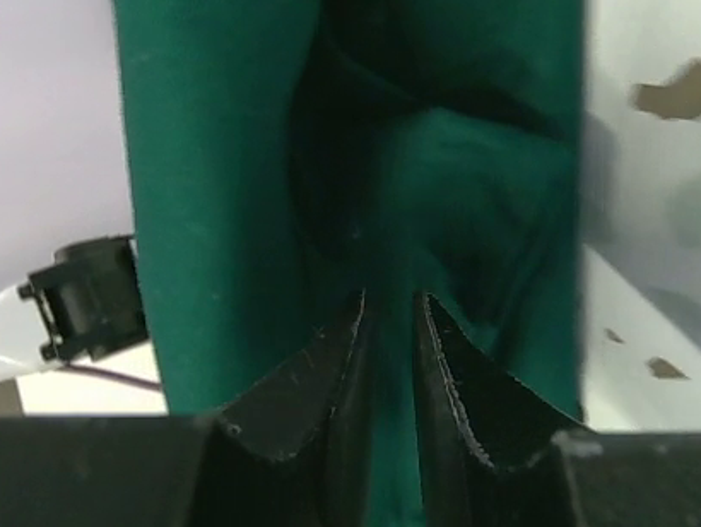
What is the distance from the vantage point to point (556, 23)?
0.13 meters

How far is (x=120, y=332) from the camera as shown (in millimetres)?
512

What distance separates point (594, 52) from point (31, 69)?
69.2 cm

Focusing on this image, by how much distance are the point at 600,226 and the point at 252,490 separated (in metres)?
0.12

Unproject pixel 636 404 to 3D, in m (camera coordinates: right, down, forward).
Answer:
(0.068, 0.034, 0.158)

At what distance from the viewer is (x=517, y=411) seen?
0.08 meters

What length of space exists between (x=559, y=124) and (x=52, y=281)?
450mm

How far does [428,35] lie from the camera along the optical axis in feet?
0.44

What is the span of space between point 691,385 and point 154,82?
0.12 m

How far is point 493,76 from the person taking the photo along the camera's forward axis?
0.13 m

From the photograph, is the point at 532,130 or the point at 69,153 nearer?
the point at 532,130

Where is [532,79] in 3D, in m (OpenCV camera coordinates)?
(0.037, -0.037, 0.133)

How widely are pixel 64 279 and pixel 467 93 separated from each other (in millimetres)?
437

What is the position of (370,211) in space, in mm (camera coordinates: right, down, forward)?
(4, -11, 147)

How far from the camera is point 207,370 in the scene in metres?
0.14

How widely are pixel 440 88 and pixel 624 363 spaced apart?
0.08 metres

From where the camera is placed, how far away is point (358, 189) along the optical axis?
0.480ft

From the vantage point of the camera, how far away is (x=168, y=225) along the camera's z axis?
0.13m

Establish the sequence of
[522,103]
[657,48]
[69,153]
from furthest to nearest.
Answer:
[69,153], [522,103], [657,48]

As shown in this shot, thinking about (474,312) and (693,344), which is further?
(474,312)

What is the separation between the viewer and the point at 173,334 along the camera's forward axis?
0.14 m

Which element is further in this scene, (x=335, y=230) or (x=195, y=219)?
(x=335, y=230)

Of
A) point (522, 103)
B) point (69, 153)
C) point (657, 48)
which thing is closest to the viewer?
point (657, 48)
